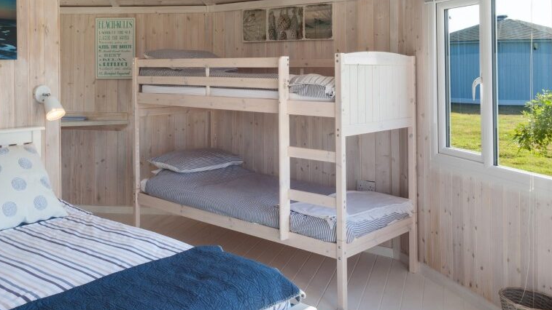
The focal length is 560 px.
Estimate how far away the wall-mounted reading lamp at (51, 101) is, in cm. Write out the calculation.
Endpoints: (40, 85), (57, 120)
Physical size ≈ 25.0 cm
Size in pixels = sqrt((57 - 40)^2 + (120 - 85)^2) = 39 px
Depth = focal length * physical size / size in pixels = 560 * 25.0 / 39 = 359.0 cm
